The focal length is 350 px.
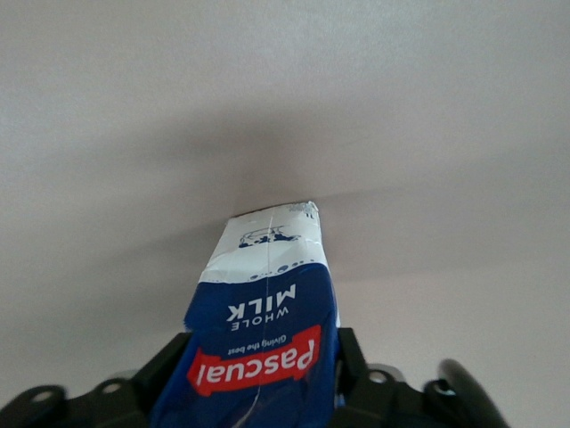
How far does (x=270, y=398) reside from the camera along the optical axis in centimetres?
11.2

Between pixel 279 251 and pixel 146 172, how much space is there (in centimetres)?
13.7

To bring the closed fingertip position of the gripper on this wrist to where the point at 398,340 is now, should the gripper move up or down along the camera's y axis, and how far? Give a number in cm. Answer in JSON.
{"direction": "down", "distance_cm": 6.0}

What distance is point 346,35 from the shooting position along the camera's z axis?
233 millimetres

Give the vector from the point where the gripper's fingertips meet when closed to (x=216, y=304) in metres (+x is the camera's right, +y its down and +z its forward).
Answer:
(-0.023, -0.017, 0.000)

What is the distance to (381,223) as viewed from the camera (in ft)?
0.94

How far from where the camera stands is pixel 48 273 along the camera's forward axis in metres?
0.30

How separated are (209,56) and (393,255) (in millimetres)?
213

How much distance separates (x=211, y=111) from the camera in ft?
0.83

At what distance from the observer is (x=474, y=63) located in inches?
9.45

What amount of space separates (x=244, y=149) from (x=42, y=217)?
179 mm

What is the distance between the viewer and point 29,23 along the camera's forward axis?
23.1cm

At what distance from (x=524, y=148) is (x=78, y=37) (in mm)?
333

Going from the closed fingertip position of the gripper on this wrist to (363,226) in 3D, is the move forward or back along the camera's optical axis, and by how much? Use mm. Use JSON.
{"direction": "forward", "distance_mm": 122}

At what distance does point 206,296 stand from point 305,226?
0.289ft

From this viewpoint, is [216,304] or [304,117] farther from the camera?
[304,117]

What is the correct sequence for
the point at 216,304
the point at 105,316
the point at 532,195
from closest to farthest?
1. the point at 216,304
2. the point at 532,195
3. the point at 105,316

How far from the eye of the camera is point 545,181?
0.890 ft

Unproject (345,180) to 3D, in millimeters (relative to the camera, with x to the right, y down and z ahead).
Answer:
(46, -27, 272)

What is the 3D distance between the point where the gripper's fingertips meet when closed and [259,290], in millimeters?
24

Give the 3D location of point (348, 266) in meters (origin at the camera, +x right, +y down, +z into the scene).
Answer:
(0.053, 0.044, 0.300)

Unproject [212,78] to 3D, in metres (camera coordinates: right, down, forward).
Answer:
(-0.053, -0.097, 0.244)

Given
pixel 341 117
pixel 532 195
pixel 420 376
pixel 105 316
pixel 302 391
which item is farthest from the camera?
pixel 420 376

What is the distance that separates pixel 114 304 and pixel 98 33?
0.22 metres

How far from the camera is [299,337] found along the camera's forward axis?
0.436ft

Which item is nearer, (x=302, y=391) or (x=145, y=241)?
(x=302, y=391)
